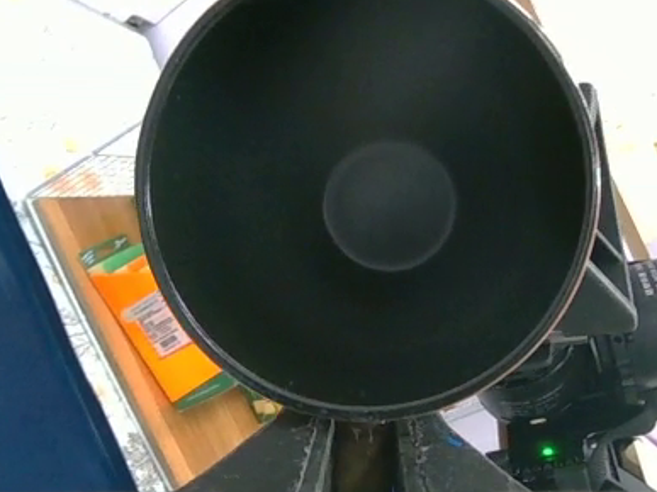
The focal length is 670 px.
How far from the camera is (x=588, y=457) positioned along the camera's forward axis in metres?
0.294

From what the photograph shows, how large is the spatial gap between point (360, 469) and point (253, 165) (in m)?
0.056

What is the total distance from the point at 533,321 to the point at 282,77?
0.056m

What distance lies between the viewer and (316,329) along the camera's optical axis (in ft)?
0.386

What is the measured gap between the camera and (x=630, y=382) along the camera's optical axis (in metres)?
0.283

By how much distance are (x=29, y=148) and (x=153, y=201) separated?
0.564m

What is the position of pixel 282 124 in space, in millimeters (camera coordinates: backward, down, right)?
(-120, -21, -8)

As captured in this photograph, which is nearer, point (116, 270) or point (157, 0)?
point (116, 270)

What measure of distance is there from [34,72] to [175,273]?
63.9 centimetres

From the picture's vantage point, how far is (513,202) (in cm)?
11.4

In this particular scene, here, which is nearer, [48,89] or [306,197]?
[306,197]

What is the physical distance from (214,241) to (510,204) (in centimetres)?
5.1

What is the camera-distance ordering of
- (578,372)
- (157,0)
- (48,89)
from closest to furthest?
(578,372)
(48,89)
(157,0)

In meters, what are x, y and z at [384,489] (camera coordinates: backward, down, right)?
(-0.113, 0.043, 0.010)

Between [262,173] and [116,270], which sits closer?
[262,173]

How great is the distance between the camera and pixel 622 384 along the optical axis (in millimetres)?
287

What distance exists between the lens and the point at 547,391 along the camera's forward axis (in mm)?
290

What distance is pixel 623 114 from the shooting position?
501 mm

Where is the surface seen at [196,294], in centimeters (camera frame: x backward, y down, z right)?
(-10.3, 0.8, -2.0)

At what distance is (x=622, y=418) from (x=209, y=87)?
0.267m

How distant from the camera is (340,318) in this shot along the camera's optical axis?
12.2 cm

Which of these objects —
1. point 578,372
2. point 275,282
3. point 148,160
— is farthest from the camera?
point 578,372

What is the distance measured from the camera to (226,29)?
100 mm
